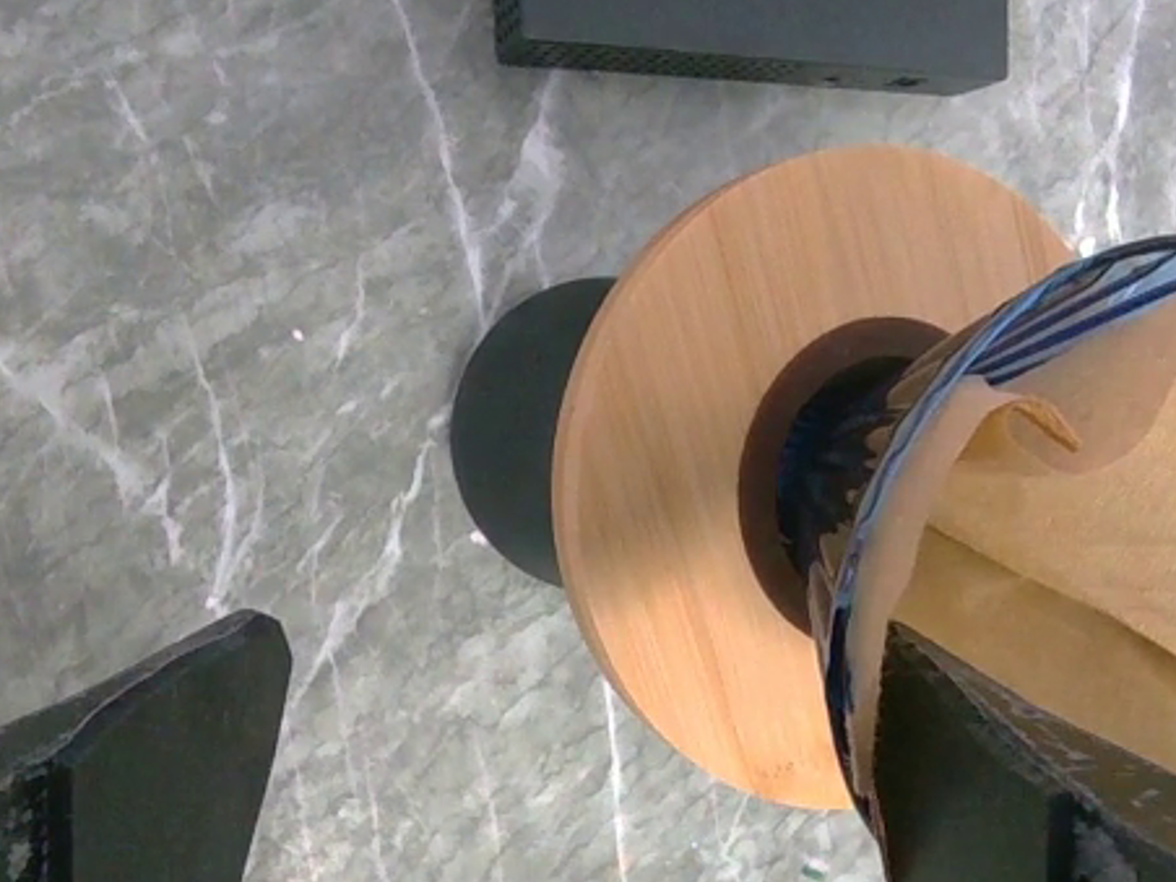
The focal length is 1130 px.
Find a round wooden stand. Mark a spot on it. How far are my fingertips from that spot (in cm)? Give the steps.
Where the fingertips would meet: pixel (567, 636), depth ≈ 14.9 cm
Round wooden stand: pixel (849, 251), depth ≈ 19.5 cm
Ahead = object depth − fingertip depth = 19.5 − 14.9 = 4.6 cm
Right of the fingertips ≈ 4.7 cm
Down from the fingertips ≈ -6.1 cm
Total distance = √(ahead² + right² + down²) = √(4.6² + 4.7² + (-6.1)²) = 9.0 cm
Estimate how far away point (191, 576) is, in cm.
29.5
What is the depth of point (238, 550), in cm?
29.9
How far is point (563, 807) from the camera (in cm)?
34.4
